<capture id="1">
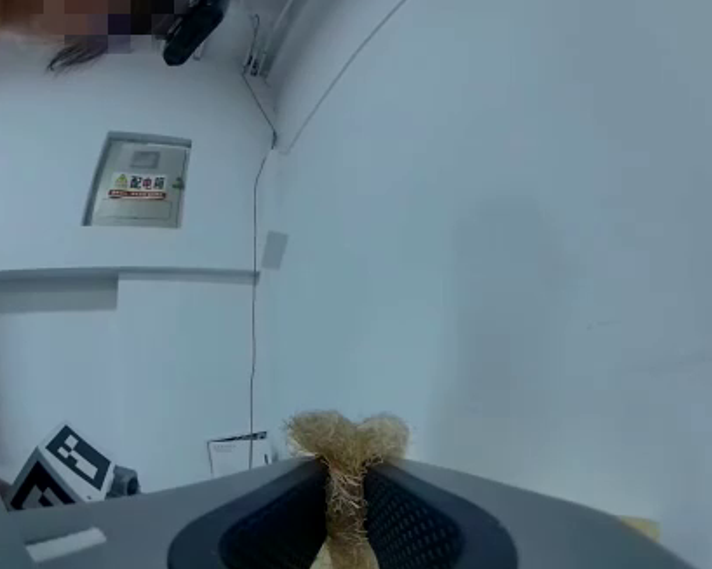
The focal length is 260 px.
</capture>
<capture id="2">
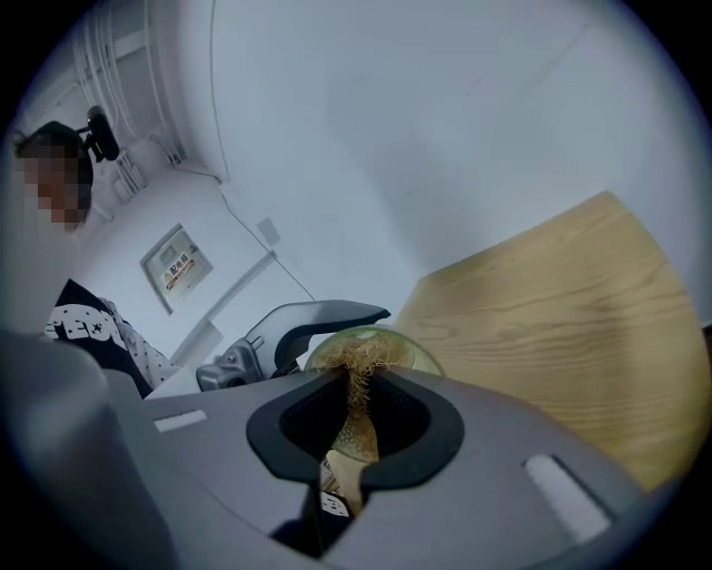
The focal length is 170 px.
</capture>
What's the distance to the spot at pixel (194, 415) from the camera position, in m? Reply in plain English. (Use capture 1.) About 0.937 m from the camera.
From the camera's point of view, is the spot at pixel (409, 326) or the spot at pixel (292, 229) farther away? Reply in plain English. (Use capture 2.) I'd go with the spot at pixel (292, 229).
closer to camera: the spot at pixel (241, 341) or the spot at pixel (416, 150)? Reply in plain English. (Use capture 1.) The spot at pixel (416, 150) is in front.
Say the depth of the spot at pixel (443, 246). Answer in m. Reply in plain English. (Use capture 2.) The camera is 0.458 m from the spot at pixel (443, 246).
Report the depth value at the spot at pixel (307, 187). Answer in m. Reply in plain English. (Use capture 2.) I'd say 0.613 m.
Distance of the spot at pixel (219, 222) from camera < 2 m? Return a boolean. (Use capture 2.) true
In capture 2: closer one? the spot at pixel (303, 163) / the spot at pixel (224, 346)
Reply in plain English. The spot at pixel (303, 163) is in front.
